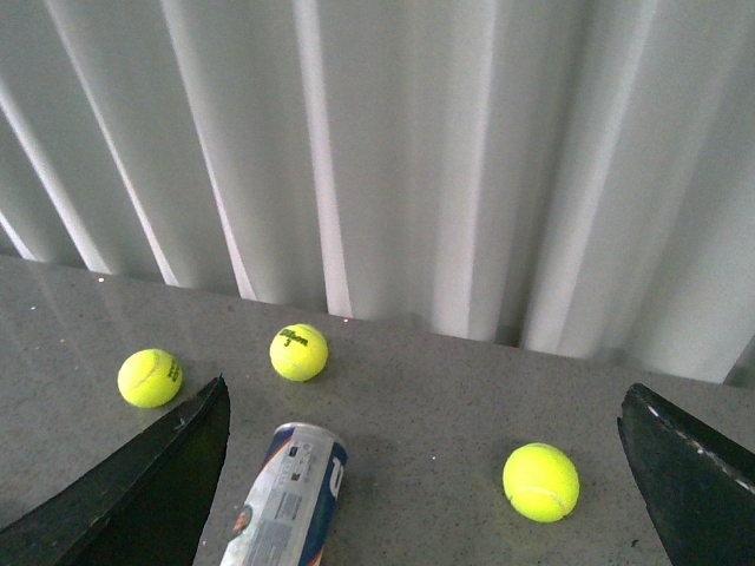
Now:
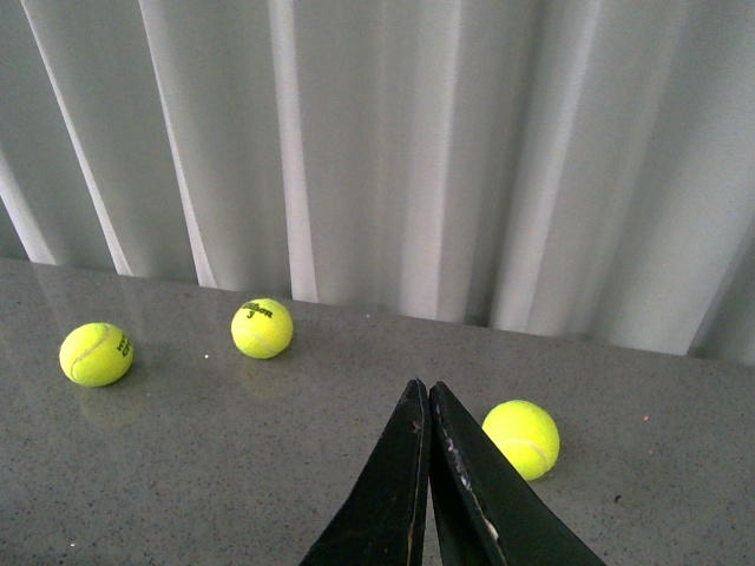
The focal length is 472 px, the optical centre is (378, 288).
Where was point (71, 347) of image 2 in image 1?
[128, 374]
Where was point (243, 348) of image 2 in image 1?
[281, 372]
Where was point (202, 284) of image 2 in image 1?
[243, 296]
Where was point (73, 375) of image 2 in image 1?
[131, 399]
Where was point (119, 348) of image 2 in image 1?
[170, 375]
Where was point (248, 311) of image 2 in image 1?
[285, 339]
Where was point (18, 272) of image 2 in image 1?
[78, 283]
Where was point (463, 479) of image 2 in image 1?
on the gripper
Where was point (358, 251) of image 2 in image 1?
[390, 270]
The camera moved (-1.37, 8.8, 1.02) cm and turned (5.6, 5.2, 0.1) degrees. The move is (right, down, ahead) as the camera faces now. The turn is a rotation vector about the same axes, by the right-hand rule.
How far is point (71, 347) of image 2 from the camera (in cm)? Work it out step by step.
Same point in image 1: (128, 374)
Lens distortion: small
Without the rotation = (128, 374) rotated by (-5.6, -5.2, -0.1) degrees = (63, 430)
Shift in y = 430 - 347 = 83 px
Pixels from centre = 430 - 288 = 142 px
Depth = (focal length * move down - pixels from centre * move ahead) / shift = (472 * 8.8 - 142 * 1.02) / 83 = (4153.6 - 144.84) / 83 = 4008.76 / 83 = 48.3 cm
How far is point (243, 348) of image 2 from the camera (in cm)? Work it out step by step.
Same point in image 1: (281, 372)
Lens distortion: small
Without the rotation = (281, 372) rotated by (-5.6, -5.2, -0.1) degrees = (233, 423)
Shift in y = 423 - 348 = 75 px
Pixels from centre = 423 - 288 = 135 px
Depth = (focal length * move down - pixels from centre * move ahead) / shift = (472 * 8.8 - 135 * 1.02) / 75 = (4153.6 - 137.7) / 75 = 4015.9 / 75 = 53.5 cm
